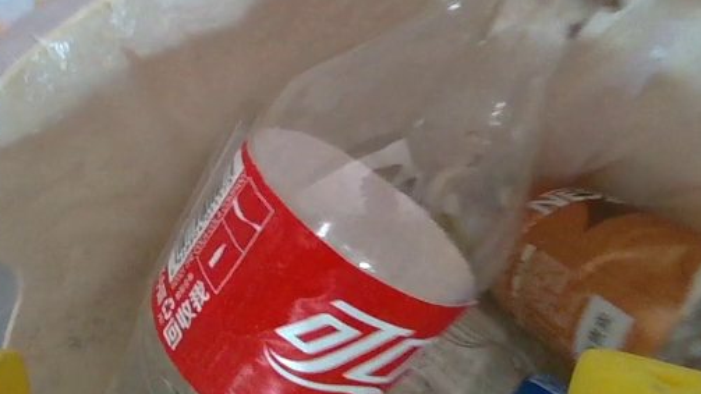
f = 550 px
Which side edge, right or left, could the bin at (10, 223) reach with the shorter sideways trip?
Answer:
left
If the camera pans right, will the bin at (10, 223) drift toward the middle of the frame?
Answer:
no
